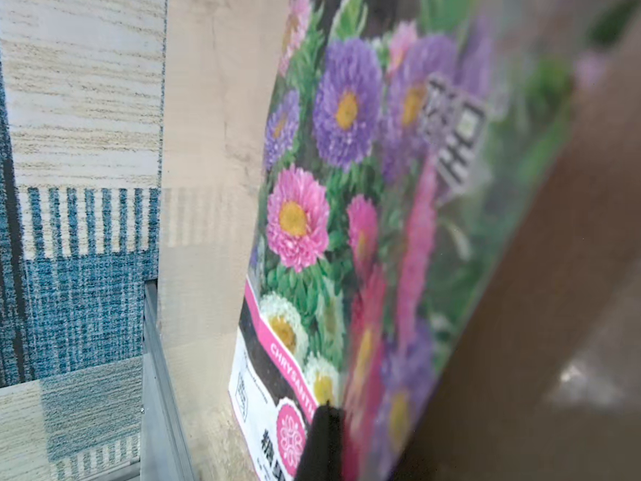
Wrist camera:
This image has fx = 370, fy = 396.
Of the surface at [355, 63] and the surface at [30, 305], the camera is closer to the surface at [355, 63].
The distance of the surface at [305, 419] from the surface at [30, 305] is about 384mm.
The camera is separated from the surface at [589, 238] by 50mm.
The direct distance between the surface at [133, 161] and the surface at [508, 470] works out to 378mm.
